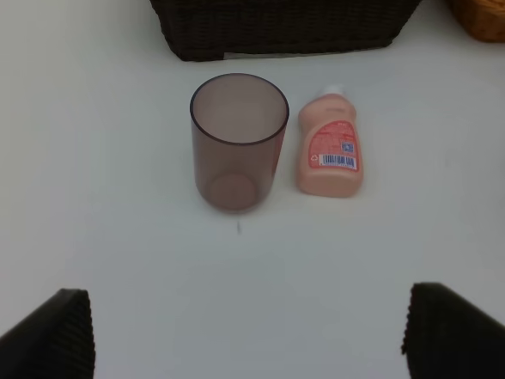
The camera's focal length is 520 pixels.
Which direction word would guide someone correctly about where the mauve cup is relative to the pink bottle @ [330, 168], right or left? left
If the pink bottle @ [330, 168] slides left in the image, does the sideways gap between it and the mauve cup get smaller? yes
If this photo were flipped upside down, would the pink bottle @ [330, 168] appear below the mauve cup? no
